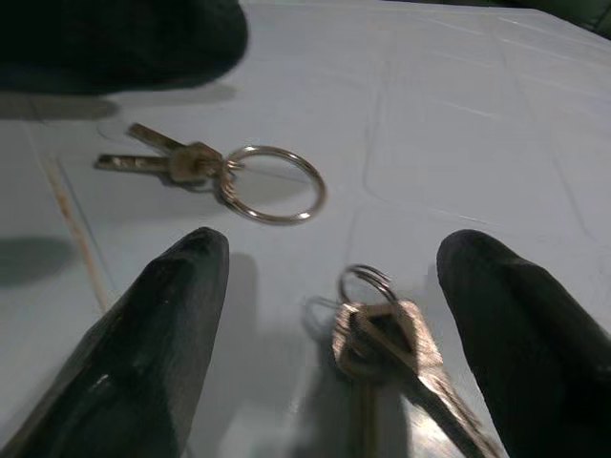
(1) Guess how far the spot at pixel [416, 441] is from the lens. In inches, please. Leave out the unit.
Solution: 3.9
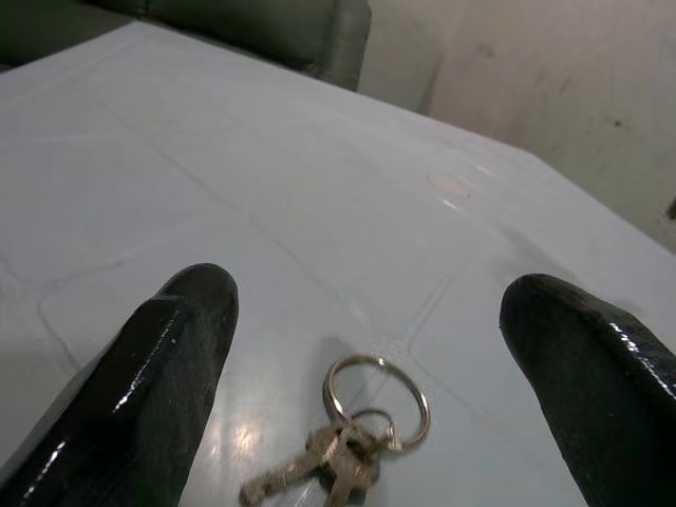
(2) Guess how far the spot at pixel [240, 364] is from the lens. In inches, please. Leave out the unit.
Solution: 6.0
